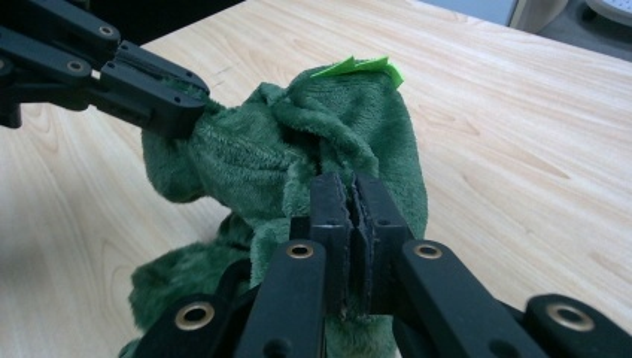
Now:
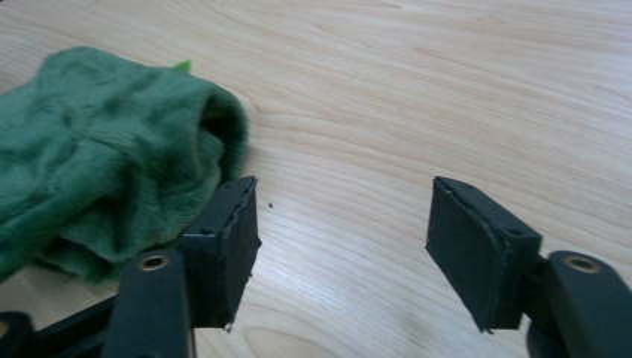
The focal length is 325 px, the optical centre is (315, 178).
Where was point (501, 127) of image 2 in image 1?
out of view
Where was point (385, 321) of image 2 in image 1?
out of view
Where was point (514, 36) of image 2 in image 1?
out of view
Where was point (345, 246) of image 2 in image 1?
out of view
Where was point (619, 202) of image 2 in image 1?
out of view
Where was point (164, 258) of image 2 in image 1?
on the gripper
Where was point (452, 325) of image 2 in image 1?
out of view
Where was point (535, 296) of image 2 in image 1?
on the gripper
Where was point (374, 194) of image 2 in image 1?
out of view
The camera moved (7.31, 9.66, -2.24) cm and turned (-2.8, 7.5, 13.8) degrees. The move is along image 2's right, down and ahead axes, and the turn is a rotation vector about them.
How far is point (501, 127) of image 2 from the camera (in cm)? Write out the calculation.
Same point in image 1: out of view, so can't triangulate
Depth by eye ≈ 19.1 cm
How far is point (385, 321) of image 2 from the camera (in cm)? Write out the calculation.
Same point in image 1: out of view, so can't triangulate
Depth by eye ≈ 13.9 cm
